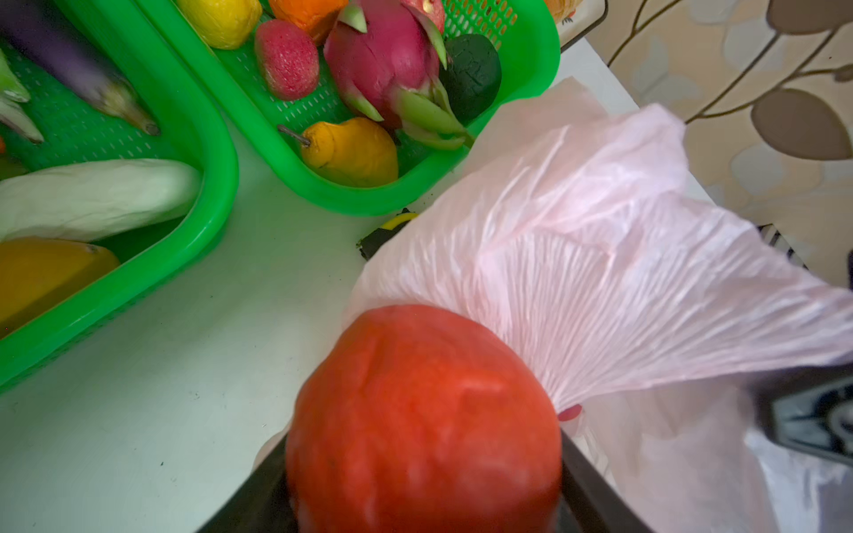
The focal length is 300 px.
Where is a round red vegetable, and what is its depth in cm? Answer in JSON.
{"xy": [424, 434], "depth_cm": 5.9}
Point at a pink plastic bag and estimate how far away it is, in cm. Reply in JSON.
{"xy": [635, 291], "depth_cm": 8.0}
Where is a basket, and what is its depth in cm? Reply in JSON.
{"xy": [516, 23], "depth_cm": 26.9}
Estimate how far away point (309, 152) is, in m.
0.201
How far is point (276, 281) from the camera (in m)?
0.254
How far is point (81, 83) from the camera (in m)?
0.218
